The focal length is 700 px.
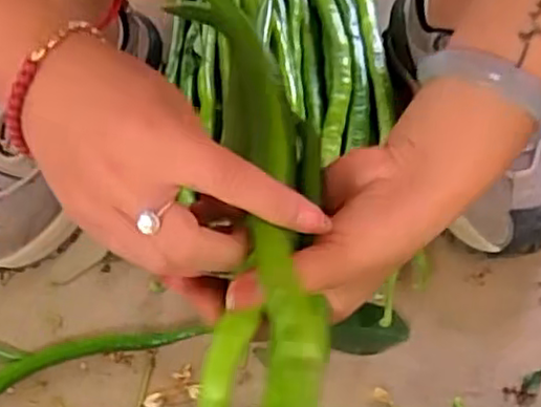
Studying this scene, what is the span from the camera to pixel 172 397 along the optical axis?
46.7 cm

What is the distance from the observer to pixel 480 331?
507mm

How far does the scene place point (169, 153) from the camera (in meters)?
0.270

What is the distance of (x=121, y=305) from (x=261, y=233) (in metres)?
0.257

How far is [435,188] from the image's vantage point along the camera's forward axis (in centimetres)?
31.5

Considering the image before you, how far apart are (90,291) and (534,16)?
1.122 ft

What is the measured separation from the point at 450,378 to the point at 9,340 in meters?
0.312

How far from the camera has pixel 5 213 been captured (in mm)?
477

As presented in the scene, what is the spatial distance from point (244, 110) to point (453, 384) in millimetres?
252

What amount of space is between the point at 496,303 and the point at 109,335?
0.282 m

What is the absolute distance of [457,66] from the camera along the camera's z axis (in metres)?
0.328

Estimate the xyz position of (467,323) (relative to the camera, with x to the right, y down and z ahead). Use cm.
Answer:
(14.1, 8.8, 51.0)

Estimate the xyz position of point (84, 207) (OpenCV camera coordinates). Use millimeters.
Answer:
(-78, 2, 289)

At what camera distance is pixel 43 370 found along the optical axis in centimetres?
47.6

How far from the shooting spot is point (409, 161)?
0.321 metres

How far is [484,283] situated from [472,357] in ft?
0.195

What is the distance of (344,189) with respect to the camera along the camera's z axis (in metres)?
0.336

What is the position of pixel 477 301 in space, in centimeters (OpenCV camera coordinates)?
(15.0, 7.3, 51.9)
